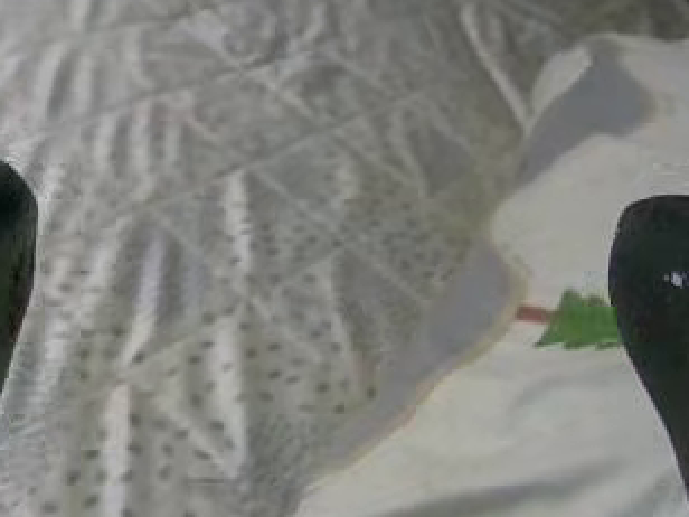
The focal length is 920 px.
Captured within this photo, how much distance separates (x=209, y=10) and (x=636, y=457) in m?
0.547

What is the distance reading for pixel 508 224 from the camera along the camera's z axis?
495mm

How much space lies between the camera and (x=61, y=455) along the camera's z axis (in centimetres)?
43.7

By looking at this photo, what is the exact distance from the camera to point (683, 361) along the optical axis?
0.093 metres

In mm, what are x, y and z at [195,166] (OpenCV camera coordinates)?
(-101, -63, 617)

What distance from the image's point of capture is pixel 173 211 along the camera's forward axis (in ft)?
1.903

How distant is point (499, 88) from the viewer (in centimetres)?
81.9

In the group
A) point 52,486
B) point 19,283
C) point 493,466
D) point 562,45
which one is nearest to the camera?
point 19,283

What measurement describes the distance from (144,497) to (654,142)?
1.098ft

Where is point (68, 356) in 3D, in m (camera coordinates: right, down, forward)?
(-0.145, 0.052, 0.478)

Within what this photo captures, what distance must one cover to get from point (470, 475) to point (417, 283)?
243 millimetres

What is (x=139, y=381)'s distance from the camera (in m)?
0.481

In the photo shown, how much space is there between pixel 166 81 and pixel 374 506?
40.8cm

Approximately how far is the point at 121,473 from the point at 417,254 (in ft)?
0.856

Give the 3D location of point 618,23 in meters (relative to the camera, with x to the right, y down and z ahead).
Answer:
(0.293, -0.252, 0.981)

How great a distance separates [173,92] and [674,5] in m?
0.658

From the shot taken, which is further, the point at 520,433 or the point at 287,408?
the point at 287,408

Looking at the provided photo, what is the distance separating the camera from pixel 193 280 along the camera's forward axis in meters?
0.543

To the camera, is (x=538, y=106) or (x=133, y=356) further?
(x=538, y=106)

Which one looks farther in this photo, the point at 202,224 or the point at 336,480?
the point at 202,224

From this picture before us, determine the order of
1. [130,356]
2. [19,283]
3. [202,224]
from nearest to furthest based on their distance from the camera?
[19,283] < [130,356] < [202,224]

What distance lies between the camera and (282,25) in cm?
78.7

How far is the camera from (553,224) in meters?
0.478
